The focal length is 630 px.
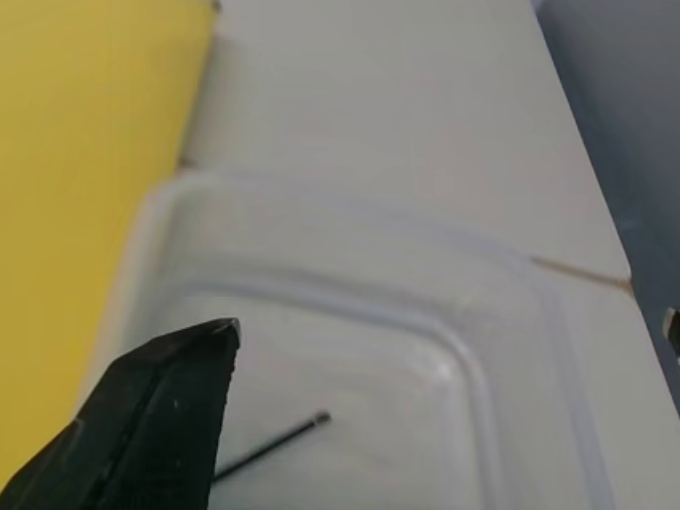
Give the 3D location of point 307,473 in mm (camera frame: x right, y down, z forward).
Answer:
(-10, 72, 205)

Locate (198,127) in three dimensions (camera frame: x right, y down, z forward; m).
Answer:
(-0.064, -0.058, 0.293)

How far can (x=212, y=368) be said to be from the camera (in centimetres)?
9.4

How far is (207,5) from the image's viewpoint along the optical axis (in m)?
0.353

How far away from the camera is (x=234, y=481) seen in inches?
7.63

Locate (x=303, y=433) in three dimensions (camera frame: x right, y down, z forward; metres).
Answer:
(-0.012, 0.061, 0.214)

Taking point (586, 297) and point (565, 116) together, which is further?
point (565, 116)

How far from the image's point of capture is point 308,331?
243mm

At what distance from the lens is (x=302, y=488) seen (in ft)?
0.661

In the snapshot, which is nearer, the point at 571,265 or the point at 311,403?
the point at 311,403

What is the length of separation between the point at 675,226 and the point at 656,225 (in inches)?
0.77

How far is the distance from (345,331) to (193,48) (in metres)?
0.167

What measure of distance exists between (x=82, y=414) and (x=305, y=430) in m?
0.149

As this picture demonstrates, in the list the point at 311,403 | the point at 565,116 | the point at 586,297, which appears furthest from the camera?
the point at 565,116

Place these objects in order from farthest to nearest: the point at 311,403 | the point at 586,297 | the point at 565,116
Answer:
the point at 565,116 → the point at 586,297 → the point at 311,403

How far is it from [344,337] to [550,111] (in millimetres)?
309

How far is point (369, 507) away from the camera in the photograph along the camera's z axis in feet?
0.676

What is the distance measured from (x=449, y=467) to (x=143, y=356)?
0.172 meters

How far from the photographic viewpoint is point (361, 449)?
21.9cm

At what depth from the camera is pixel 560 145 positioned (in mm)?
442

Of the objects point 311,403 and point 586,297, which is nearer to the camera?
point 311,403

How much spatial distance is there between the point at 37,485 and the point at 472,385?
0.694 feet

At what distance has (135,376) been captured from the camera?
0.078 m
